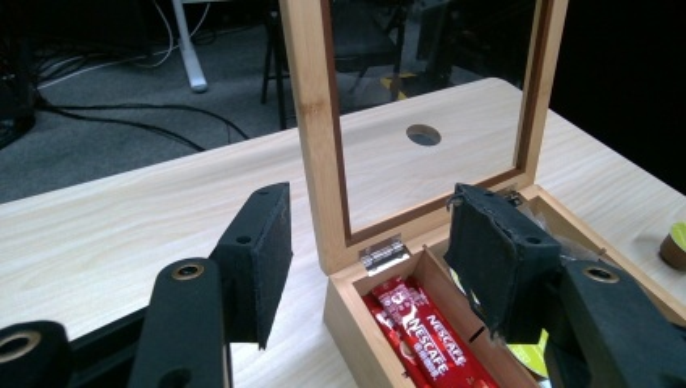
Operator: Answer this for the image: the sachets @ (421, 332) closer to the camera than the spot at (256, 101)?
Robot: yes
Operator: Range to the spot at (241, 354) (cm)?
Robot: 27.7 centimetres
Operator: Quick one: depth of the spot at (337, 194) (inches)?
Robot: 9.0 inches
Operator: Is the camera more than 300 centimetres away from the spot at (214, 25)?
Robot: no
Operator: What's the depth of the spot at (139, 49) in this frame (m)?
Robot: 1.528 metres
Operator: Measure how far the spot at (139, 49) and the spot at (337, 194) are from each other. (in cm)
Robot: 169.6 centimetres
